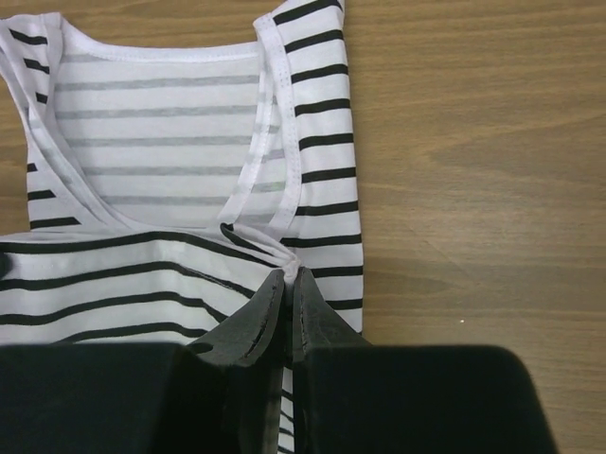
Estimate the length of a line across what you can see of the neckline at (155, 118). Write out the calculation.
Actual span ≈ 11.2 cm
Opposite edges: (143, 228), (164, 48)
Apparent span = √((164 − 143)² + (228 − 48)²) = 181 px
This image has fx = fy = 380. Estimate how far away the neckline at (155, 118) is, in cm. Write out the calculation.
Distance = focal length × actual span / apparent span = 380 × 11.2 / 181 = 23.5 cm
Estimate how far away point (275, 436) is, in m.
0.079
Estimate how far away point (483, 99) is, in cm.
20.4
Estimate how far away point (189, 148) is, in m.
0.228
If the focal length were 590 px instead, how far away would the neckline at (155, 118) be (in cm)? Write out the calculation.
Distance = focal length × actual span / apparent span = 590 × 11.2 / 181 = 36.5 cm
